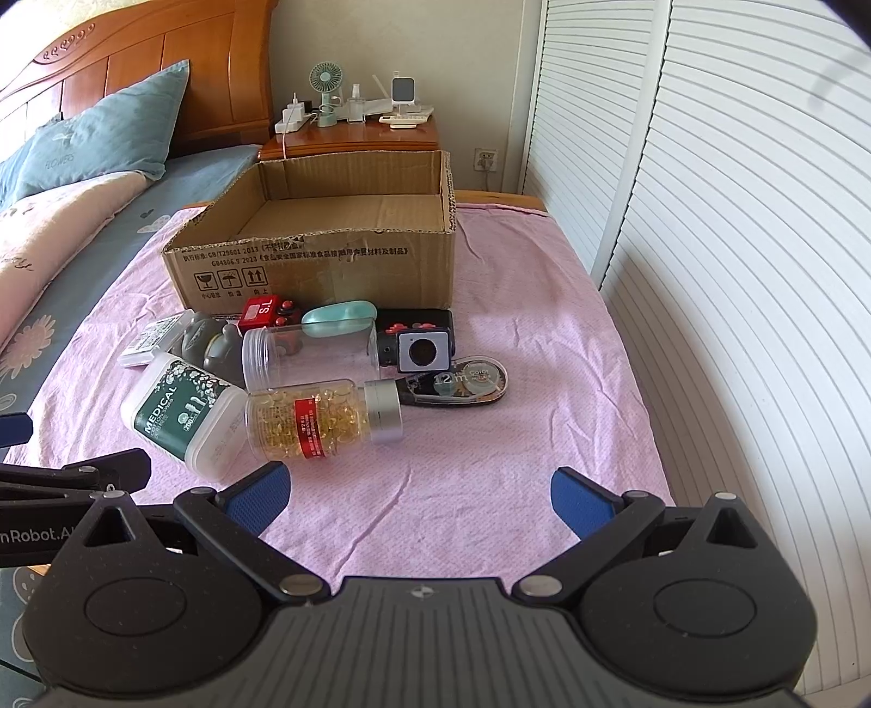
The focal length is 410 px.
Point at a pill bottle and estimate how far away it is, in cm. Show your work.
Position in the image: (306, 419)
Edge pixels: (318, 382), (327, 455)
Size in the image = sqrt((327 - 318)^2 + (455 - 382)^2) = 74 px
Physical size ≈ 4.4 cm
Depth = focal length * physical size / size in the image = 410 * 4.4 / 74 = 24.4 cm
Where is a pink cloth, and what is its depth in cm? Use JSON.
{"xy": [455, 500], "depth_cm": 23.4}
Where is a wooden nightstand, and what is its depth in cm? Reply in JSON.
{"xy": [346, 136], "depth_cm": 93.0}
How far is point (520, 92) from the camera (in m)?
1.089
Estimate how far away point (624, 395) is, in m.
0.279
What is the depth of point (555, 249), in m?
0.429
